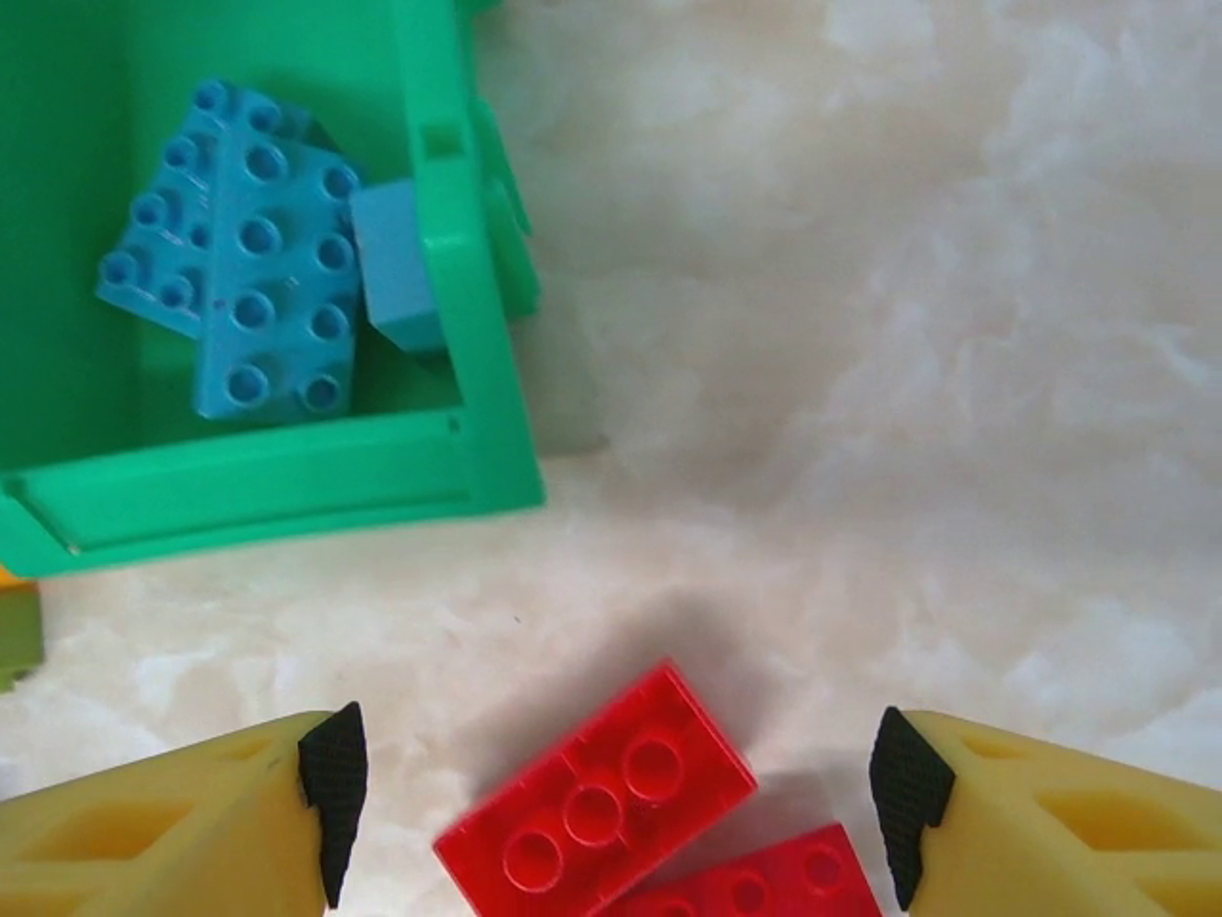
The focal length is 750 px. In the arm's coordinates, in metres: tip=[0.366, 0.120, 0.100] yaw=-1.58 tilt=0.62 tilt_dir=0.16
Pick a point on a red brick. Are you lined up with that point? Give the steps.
Red brick: at (596, 801)
Spot straight below the gripper: (652, 682)
Gap right in the image ≈ -0.012 m
Gap up in the image ≈ -0.025 m
Image right, in the arm's axes = (cos(yaw), sin(yaw)) = (cos(-1.58), sin(-1.58)) = (-0.009, -1.000)
Image up, in the arm's axes = (-sin(yaw), cos(yaw)) = (1.000, -0.009)
Move = gap right × image right + gap up × image up = -0.012 × (-0.009, -1.000) + (-0.025) × (1.000, -0.009) = (-0.025, 0.012) m
New position = tip + move = (0.366, 0.120) + (-0.025, 0.012) = (0.341, 0.132) m
Length of the move = √((-0.025)² + 0.012²) = 0.028 m
Lined up (within 0.02 m)? 0.028 ≥ 0.02, so no
